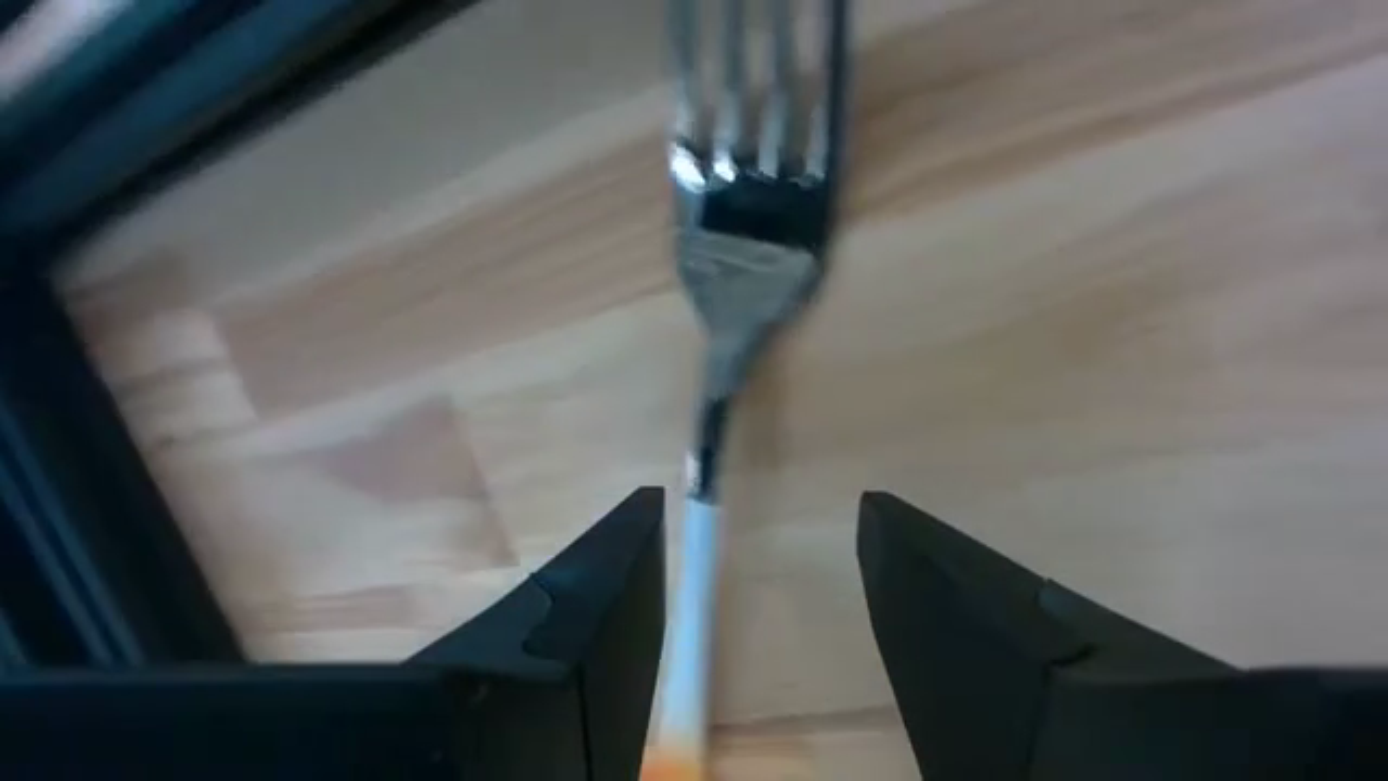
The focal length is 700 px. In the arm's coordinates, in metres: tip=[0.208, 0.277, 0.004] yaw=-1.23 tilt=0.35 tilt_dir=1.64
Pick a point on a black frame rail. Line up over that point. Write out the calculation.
Black frame rail: at (90, 500)
Where the gripper would land: (782, 492)
Offset right in the image ≈ -0.167 m
Offset up in the image ≈ -0.019 m
Image right, in the arm's axes = (cos(yaw), sin(yaw)) = (cos(-1.23), sin(-1.23)) = (0.334, -0.942)
Image up, in the arm's axes = (-sin(yaw), cos(yaw)) = (0.942, 0.334)
Move = offset right * image right + offset up * image up = -0.167 * (0.334, -0.942) + (-0.019) * (0.942, 0.334) = (-0.074, 0.151) m
Goal = tip + move = (0.208, 0.277) + (-0.074, 0.151) = (0.134, 0.428) m
Length of the move = sqrt((-0.074)^2 + 0.151^2) = 0.168 m
Lined up already (within 0.02 m)? 0.168 >= 0.02, so no
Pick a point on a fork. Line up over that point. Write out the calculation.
Fork: at (744, 207)
Where the gripper would land: (782, 492)
Offset right in the image ≈ -0.007 m
Offset up in the image ≈ 0.047 m
Image right, in the arm's axes = (cos(yaw), sin(yaw)) = (cos(-1.23), sin(-1.23)) = (0.334, -0.942)
Image up, in the arm's axes = (-sin(yaw), cos(yaw)) = (0.942, 0.334)
Move = offset right * image right + offset up * image up = -0.007 * (0.334, -0.942) + 0.047 * (0.942, 0.334) = (0.042, 0.022) m
Goal = tip + move = (0.208, 0.277) + (0.042, 0.022) = (0.250, 0.299) m
Length of the move = sqrt(0.042^2 + 0.022^2) = 0.047 m
Lined up already (within 0.02 m)? 0.047 >= 0.02, so no
